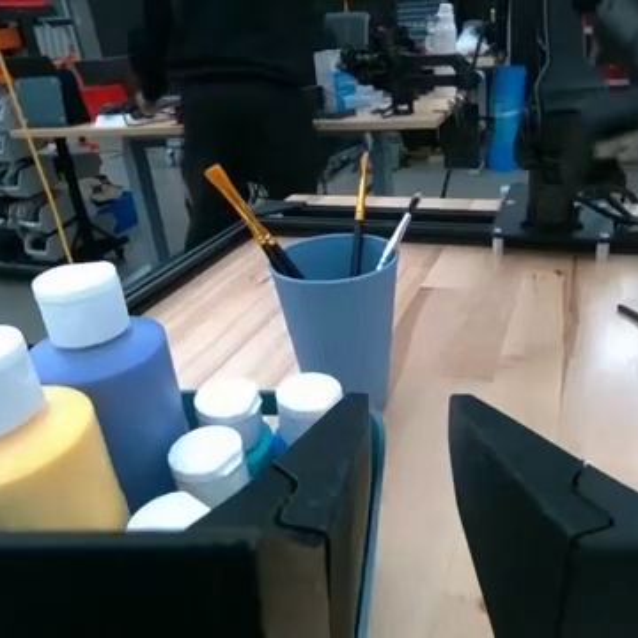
In the left-right direction, the blue bottle @ x=100, y=355 is displaced from the claw by 4 inches to the left.
The sideways correction needed to align the end effector with the cup @ x=337, y=303 is 1 inch to the left.
The distance between the camera and the blue bottle @ x=100, y=355 comes out to 8 inches.
To be level with the cup @ x=337, y=303, the gripper must still advance 9 inches.
